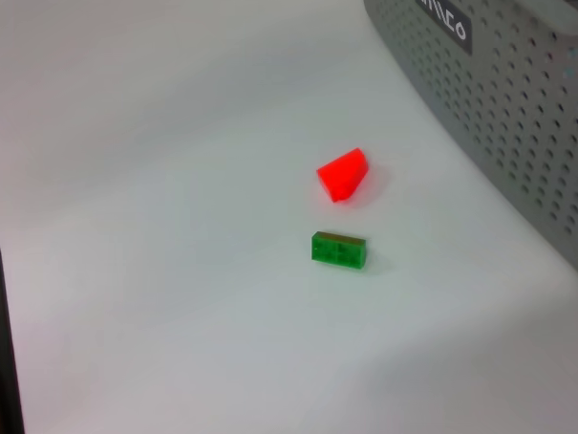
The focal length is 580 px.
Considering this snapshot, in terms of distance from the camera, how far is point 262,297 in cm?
35.1

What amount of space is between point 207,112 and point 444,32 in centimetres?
20.4

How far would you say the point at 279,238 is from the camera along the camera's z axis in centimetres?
37.0

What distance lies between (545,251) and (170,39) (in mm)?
351

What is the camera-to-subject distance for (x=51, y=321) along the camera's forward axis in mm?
382

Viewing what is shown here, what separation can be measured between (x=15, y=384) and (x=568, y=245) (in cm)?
33.2

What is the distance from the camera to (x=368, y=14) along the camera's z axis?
43.4cm

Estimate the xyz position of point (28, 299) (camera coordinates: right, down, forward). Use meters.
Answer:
(-0.176, 0.056, 0.397)

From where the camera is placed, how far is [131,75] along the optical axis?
49.5 centimetres

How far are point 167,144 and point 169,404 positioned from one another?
0.644 ft

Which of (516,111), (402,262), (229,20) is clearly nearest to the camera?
(516,111)

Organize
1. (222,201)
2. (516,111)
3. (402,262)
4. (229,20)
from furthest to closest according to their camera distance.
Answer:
(229,20), (222,201), (402,262), (516,111)

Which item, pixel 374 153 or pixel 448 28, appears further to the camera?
pixel 374 153

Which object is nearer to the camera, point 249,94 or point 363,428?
point 363,428

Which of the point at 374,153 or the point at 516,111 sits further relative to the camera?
the point at 374,153

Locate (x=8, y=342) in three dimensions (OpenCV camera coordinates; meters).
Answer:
(-0.184, 0.082, 0.383)

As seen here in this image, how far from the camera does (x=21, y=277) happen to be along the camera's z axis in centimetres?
40.8

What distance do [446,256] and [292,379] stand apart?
11.2cm

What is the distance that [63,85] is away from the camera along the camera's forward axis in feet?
1.67

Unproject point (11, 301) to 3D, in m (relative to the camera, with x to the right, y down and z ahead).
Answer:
(-0.189, 0.058, 0.400)

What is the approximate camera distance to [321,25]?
46.6 cm

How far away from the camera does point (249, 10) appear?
1.635 feet

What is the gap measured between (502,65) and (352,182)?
0.414 ft
